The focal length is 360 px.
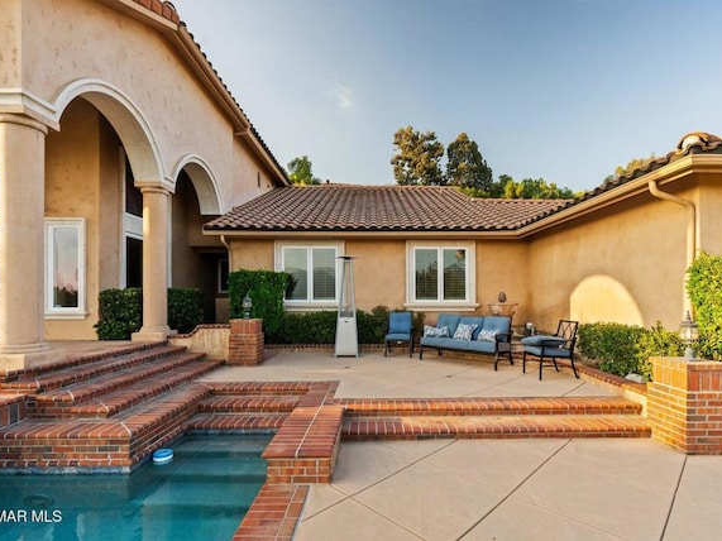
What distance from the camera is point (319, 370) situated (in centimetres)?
741

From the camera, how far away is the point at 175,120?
894 cm

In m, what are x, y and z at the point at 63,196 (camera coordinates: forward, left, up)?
(8.84, 7.02, 1.76)

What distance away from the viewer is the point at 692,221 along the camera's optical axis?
4.82 m

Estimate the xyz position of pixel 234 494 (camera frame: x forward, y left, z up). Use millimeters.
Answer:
(3702, 1272, -2272)

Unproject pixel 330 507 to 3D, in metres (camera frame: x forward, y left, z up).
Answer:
(3.11, 0.25, -2.04)

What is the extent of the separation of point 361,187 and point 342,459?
1367 cm

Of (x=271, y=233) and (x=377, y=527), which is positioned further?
(x=271, y=233)

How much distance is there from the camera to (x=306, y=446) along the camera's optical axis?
3.66 meters

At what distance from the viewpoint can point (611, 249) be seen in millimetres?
6705

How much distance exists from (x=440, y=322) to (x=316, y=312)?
3355 mm

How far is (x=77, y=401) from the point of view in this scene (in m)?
4.89

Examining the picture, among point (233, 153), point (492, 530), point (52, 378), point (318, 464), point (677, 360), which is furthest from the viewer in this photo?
point (233, 153)

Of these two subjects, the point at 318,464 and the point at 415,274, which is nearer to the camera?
the point at 318,464

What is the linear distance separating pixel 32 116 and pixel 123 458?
488cm

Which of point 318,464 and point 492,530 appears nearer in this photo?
point 492,530

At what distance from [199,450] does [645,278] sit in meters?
7.23

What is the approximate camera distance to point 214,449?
480cm

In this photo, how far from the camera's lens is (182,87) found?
9283 millimetres

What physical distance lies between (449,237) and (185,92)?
789 centimetres

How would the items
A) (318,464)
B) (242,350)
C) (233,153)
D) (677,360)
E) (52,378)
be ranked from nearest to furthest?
(318,464) → (677,360) → (52,378) → (242,350) → (233,153)

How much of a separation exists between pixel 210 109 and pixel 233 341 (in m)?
7.04

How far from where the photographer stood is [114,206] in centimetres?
925
